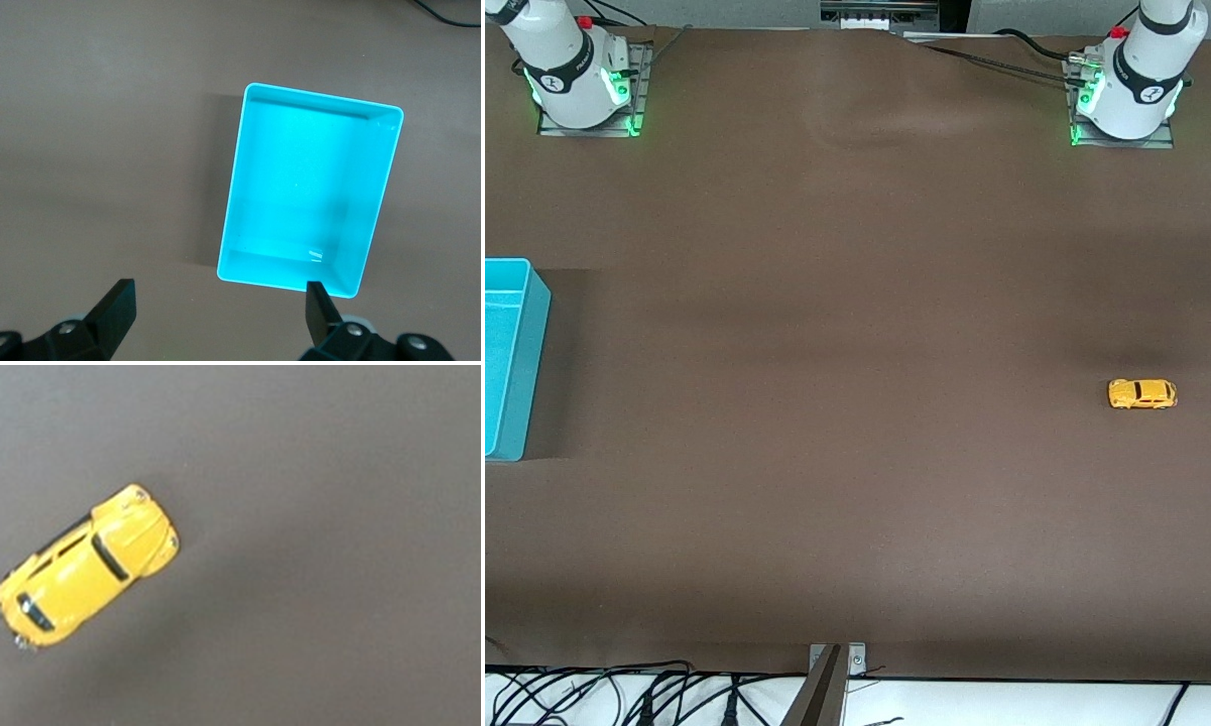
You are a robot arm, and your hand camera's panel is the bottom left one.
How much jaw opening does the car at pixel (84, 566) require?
Looks like 4.4 centimetres.

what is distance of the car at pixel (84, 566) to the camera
Somewhere near 41.9 centimetres.

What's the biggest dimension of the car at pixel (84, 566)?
Somewhere around 10.9 centimetres.

